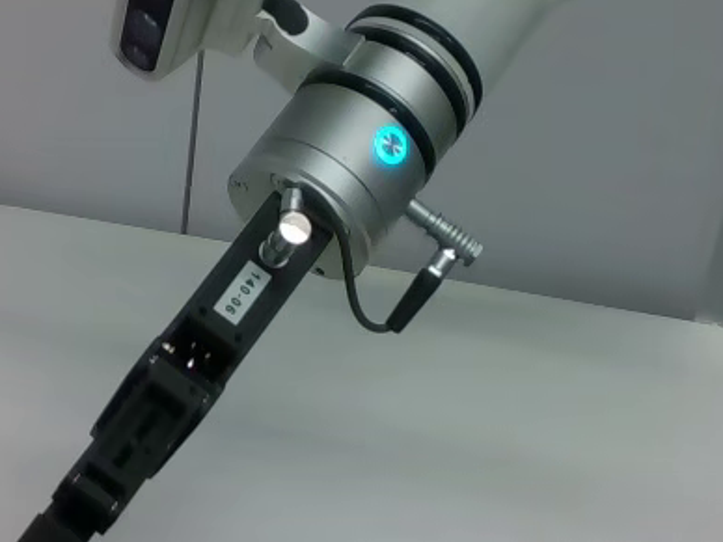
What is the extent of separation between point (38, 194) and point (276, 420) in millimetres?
380

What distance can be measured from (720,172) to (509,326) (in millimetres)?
197

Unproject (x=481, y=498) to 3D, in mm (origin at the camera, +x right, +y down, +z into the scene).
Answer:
(55, 104, 527)

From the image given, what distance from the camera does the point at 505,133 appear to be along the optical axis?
0.818m

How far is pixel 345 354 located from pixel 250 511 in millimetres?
194

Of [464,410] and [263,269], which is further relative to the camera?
[464,410]

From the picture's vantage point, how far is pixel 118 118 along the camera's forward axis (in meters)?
0.838

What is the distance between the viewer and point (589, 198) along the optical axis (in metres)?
0.829

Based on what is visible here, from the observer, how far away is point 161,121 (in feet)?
2.746

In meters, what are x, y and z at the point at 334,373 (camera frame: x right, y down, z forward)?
(-0.015, 0.058, 0.638)

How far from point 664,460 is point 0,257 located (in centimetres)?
42.7

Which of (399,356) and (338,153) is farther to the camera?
(399,356)

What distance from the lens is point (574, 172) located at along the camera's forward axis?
0.824 meters

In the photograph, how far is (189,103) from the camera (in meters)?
0.831

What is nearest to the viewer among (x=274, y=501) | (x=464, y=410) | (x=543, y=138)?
(x=274, y=501)

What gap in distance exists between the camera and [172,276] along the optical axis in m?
0.747

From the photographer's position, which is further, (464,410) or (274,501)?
(464,410)

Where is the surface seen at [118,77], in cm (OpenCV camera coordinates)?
(-17.9, -14.3, 82.8)

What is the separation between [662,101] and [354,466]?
399 millimetres

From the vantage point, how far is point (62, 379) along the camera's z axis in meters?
0.576

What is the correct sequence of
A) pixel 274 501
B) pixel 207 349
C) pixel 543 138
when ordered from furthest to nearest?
pixel 543 138
pixel 274 501
pixel 207 349

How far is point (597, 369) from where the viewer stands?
0.700m

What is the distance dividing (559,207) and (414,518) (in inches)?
15.18
